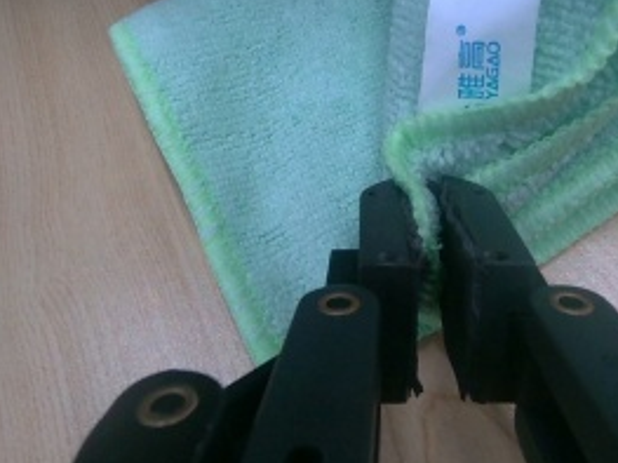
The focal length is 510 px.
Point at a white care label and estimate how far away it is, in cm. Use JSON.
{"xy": [482, 3], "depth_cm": 8.9}
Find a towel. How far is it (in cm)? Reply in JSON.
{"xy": [273, 57], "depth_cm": 14.4}
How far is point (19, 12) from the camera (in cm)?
19.9
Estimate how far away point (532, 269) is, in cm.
7.0
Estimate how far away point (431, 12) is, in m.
0.09
